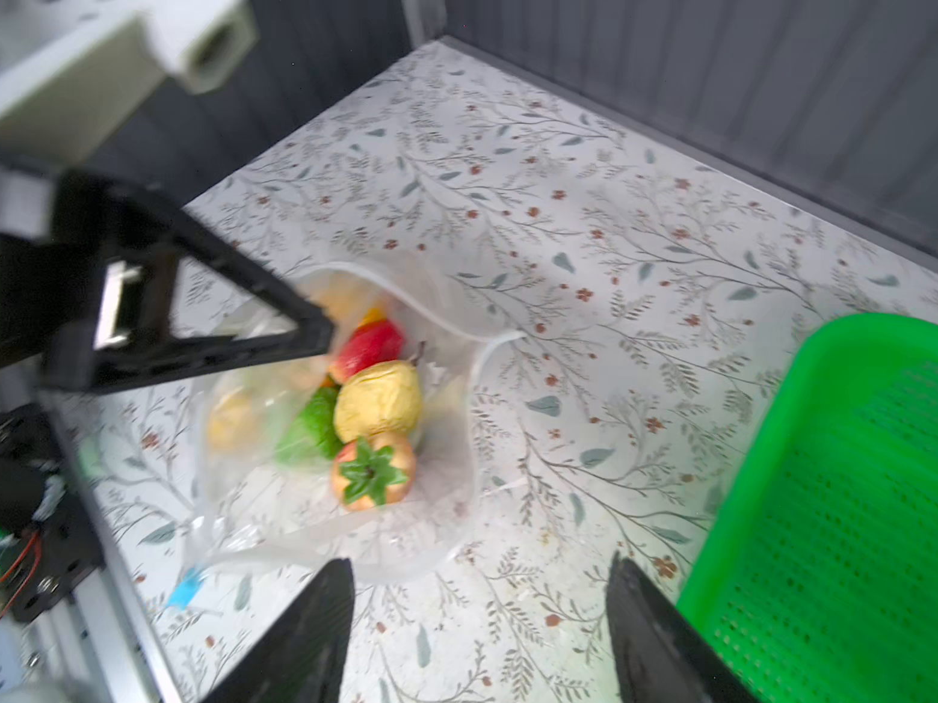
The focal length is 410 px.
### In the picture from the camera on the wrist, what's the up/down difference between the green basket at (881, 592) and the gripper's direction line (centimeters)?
Around 18.4 cm down, I think.

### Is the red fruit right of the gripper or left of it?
It's left for the red fruit.

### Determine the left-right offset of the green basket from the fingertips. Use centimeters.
About 28.5 cm right.

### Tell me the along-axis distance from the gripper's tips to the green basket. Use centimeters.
Around 11.8 cm forward.

